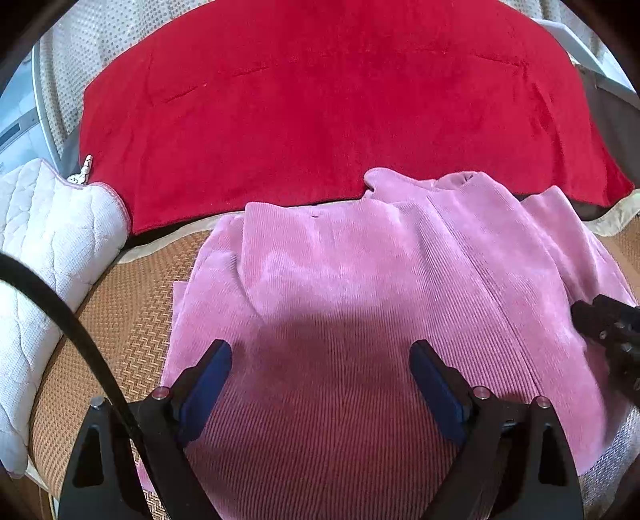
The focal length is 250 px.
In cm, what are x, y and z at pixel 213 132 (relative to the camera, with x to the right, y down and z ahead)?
(-16.5, -22.1, 31.0)

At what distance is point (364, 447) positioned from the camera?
8.9cm

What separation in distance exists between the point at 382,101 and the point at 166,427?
39.2 centimetres

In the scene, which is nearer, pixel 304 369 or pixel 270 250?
pixel 304 369

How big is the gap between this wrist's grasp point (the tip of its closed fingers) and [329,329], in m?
0.015

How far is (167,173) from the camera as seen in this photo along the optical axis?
12.82 inches

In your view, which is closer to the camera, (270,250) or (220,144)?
(270,250)

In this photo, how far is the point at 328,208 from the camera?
234 millimetres

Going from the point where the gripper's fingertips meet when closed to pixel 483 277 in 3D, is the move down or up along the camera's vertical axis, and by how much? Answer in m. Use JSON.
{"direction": "up", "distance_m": 0.032}

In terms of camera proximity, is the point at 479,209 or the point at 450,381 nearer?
the point at 450,381

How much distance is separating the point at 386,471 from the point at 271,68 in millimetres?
476

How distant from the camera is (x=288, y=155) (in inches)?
12.05

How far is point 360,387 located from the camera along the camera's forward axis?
115mm

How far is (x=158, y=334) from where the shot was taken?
174 mm

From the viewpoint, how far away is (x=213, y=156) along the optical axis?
1.037ft

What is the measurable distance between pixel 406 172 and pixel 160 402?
0.336m

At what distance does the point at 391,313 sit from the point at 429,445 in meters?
0.082

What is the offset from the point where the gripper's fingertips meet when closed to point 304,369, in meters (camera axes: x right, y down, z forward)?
(-0.008, 0.017, -0.005)

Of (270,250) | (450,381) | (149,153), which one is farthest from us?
(149,153)

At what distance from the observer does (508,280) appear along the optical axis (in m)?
0.124

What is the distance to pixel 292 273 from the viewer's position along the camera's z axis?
17.8 centimetres

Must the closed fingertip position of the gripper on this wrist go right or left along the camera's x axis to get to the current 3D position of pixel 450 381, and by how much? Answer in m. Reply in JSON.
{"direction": "right", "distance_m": 0.051}

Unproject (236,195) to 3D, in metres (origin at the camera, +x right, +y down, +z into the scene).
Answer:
(-0.118, -0.111, 0.323)

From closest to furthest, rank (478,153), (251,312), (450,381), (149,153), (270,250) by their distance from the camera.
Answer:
1. (450,381)
2. (251,312)
3. (270,250)
4. (478,153)
5. (149,153)

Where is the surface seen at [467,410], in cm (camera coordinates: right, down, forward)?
(5.0, 4.6, 6.2)

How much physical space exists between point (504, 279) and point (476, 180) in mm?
126

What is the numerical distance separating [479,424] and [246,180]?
0.353 meters
